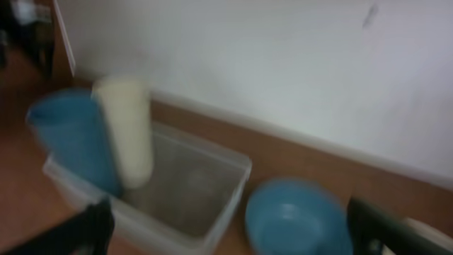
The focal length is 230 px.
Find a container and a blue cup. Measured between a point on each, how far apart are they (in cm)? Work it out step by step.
Container: at (173, 215), depth ≈ 42.2 cm
Blue cup: at (68, 144), depth ≈ 31.9 cm
Offset in the image plane ≈ 18.7 cm
Depth offset = 42.2 - 31.9 = 10.3 cm
Total distance = sqrt(offset in the image plane^2 + depth offset^2) = sqrt(18.7^2 + 10.3^2) = 21.3 cm
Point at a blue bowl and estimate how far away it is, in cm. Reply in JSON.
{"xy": [296, 224], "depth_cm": 42.1}
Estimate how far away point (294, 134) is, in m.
0.69
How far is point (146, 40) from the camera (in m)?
0.76
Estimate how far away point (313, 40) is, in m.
0.55
